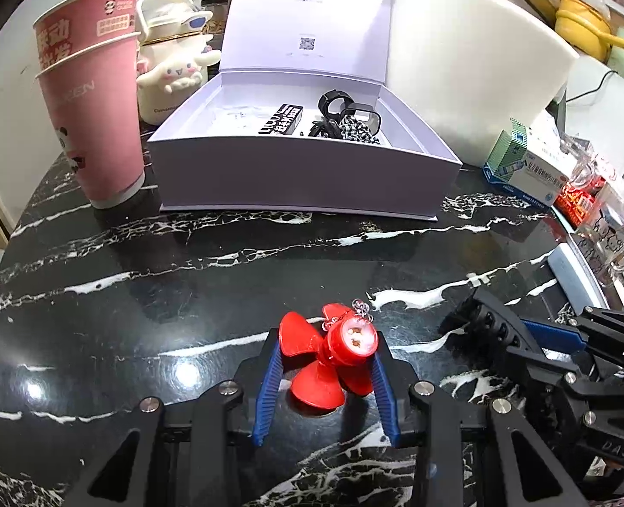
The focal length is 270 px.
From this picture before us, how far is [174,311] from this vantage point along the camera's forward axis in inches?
5.15

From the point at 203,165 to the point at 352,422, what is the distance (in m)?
0.17

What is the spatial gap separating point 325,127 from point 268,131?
5.5cm

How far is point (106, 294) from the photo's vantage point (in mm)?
129

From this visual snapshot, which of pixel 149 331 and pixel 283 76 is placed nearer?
pixel 149 331

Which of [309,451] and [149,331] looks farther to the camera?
[149,331]

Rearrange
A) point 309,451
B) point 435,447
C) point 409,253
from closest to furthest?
1. point 435,447
2. point 309,451
3. point 409,253

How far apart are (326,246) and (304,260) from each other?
0.063ft

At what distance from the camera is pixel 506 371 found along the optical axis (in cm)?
11.2

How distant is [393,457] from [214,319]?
11.4 cm

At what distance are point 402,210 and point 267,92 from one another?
0.820ft

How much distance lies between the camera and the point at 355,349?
96 millimetres

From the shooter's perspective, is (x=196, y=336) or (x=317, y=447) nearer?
(x=317, y=447)

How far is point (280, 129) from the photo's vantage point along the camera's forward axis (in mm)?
235

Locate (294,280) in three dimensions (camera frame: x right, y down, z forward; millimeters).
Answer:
(-10, 15, 155)

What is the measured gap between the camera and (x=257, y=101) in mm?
318

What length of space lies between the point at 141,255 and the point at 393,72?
0.36 m

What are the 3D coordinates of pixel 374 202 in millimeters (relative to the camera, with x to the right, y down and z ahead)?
(46, -38, 194)

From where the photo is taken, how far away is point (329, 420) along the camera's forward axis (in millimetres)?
105

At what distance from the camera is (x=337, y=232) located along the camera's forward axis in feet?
0.61

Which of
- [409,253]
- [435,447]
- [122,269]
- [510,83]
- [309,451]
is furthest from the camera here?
[510,83]

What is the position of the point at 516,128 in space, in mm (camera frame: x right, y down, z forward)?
(254, -164, 237)

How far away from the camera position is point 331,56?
0.29 metres
